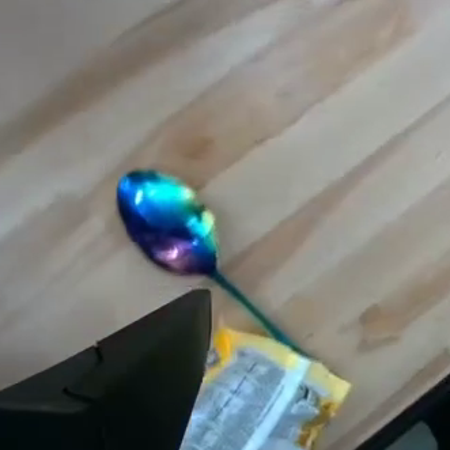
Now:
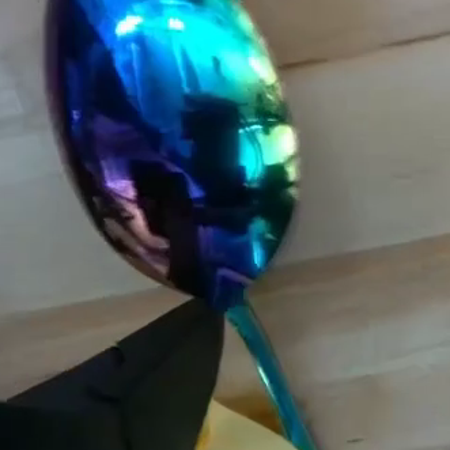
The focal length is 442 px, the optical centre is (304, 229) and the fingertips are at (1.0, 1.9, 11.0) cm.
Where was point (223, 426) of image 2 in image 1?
[237, 334]
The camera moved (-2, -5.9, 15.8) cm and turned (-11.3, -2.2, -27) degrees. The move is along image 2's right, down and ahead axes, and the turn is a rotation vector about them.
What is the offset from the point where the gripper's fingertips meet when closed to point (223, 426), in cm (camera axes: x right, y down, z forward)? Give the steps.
Match in image 1: (237, 334)
Lens distortion: small
Corrected for the turn = (237, 334) rotated by (11.3, 2.2, 27) degrees = (235, 211)
Disparity in y = 211 - 426 = -215 px
Pixels from centre = 211 - 229 = -18 px
Depth = (focal length · move down - pixels from centre · move ahead) / disparity = (442 · (-5.9) - (-18) · 15.8) / (-215) = (-2607.8 - (-284.4)) / (-215) = -2323.4 / (-215) = 10.8 cm
Right of the camera = (x - centre x) · depth / focal length = (223 - 304) · 10.8 / 442 = -2.0 cm
Down from the camera = (y - centre y) · depth / focal length = (426 - 229) · 10.8 / 442 = 4.8 cm
From the fingertips = (right, down, depth) - fingertips = (-2.0, 4.8, 10.8) - (1.0, 1.9, 11.0) = (-3.0, 2.9, -0.2) cm
Between the fingers? no
